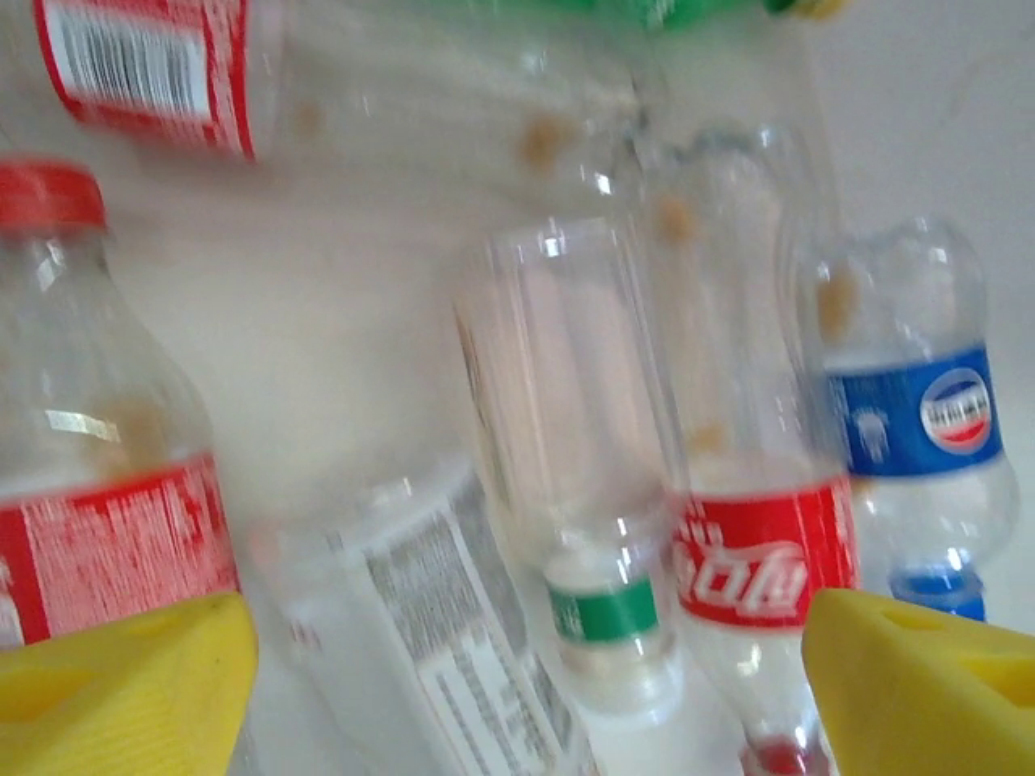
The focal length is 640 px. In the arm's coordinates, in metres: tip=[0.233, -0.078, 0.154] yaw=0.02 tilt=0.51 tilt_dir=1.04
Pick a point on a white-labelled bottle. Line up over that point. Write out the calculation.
White-labelled bottle: pixel (437, 631)
Where the gripper would land: (447, 516)
Offset right in the image: about -0.004 m
Offset up in the image: about -0.029 m
Image right, in the arm's axes = (cos(yaw), sin(yaw)) = (cos(0.02), sin(0.02)) = (1.000, 0.020)
Image up, in the arm's axes = (-sin(yaw), cos(yaw)) = (-0.020, 1.000)
Move = offset right * image right + offset up * image up = -0.004 * (1.000, 0.020) + (-0.029) * (-0.020, 1.000) = (-0.003, -0.029) m
Goal = tip + move = (0.233, -0.078) + (-0.003, -0.029) = (0.230, -0.107) m
Length of the move = sqrt((-0.003)^2 + (-0.029)^2) = 0.029 m
Lined up already (within 0.02 m)? 0.029 >= 0.02, so no
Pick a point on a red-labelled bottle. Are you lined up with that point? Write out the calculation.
Red-labelled bottle: pixel (760, 558)
Where the gripper would land: (447, 516)
Offset right in the image: about 0.104 m
Offset up in the image: about -0.024 m
Image right, in the arm's axes = (cos(yaw), sin(yaw)) = (cos(0.02), sin(0.02)) = (1.000, 0.020)
Image up, in the arm's axes = (-sin(yaw), cos(yaw)) = (-0.020, 1.000)
Move = offset right * image right + offset up * image up = 0.104 * (1.000, 0.020) + (-0.024) * (-0.020, 1.000) = (0.104, -0.022) m
Goal = tip + move = (0.233, -0.078) + (0.104, -0.022) = (0.337, -0.100) m
Length of the move = sqrt(0.104^2 + (-0.022)^2) = 0.106 m
Lined up (within 0.02 m)? 0.106 >= 0.02, so no
